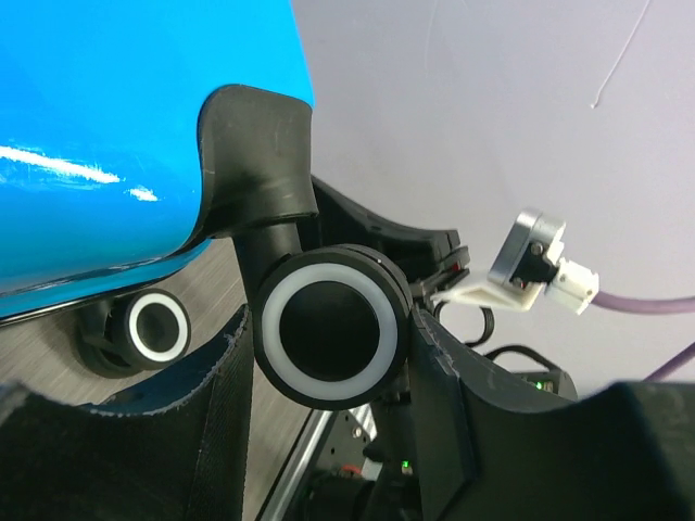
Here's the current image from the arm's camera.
In terms of distance from the camera, does point column 395, row 113 exceed the caster wheel at column 331, row 326? Return a boolean.
True
Point column 394, row 118 and point column 220, row 275: which of them is farther from the lens?
point column 394, row 118
I want to know how far point column 21, row 328 is from the camera. In inches, please. A rough figure will do.
10
